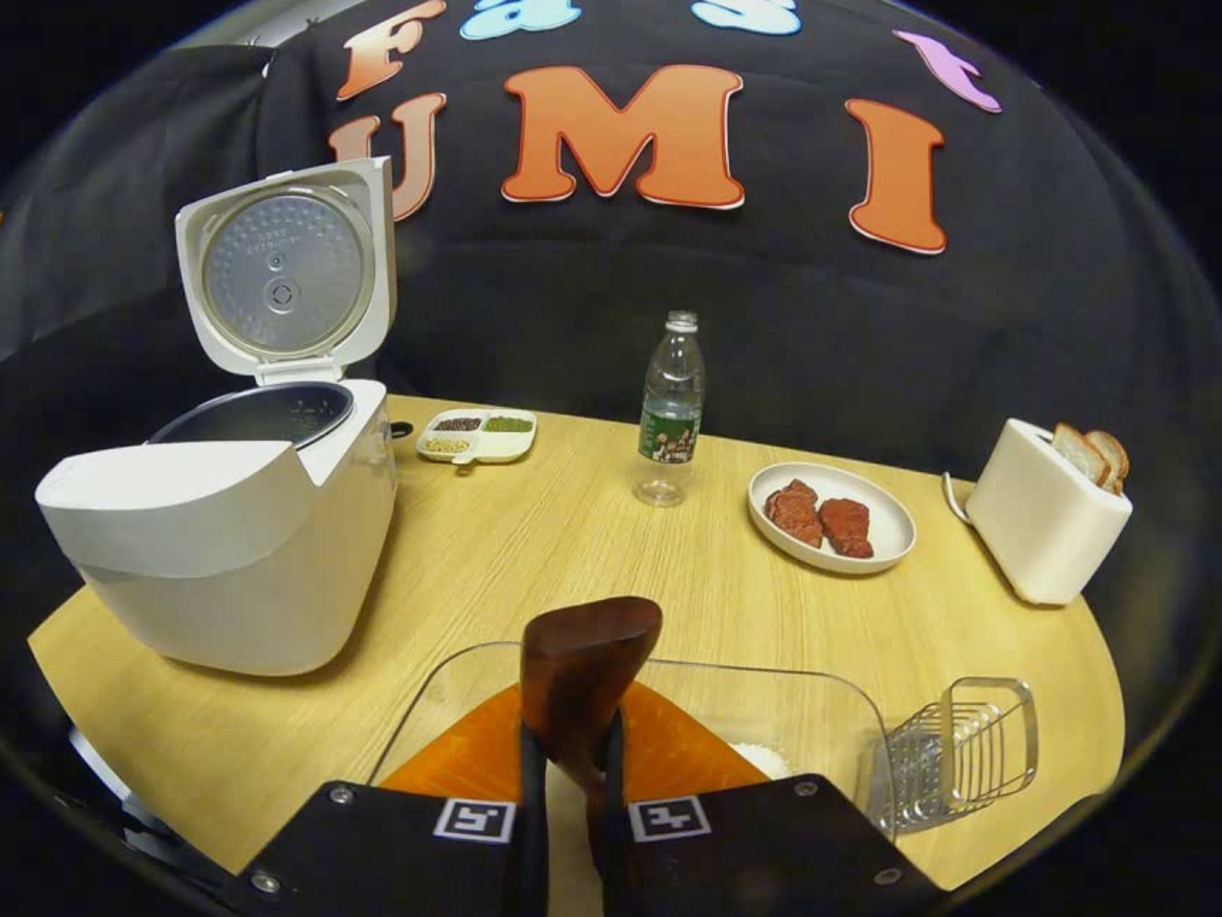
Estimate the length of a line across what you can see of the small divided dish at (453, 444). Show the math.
True span ≈ 16.8 cm
Edges: (419, 436), (534, 436)
Apparent span = 534 − 419 = 115 px
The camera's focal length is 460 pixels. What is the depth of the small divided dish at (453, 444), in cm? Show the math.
Distance = focal length × true span / apparent span = 460 × 16.8 / 115 = 67.2 cm
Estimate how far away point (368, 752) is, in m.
0.223
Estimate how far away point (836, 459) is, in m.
0.625
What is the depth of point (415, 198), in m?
0.637
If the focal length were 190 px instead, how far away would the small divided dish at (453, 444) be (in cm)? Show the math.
Distance = focal length × true span / apparent span = 190 × 16.8 / 115 = 27.8 cm
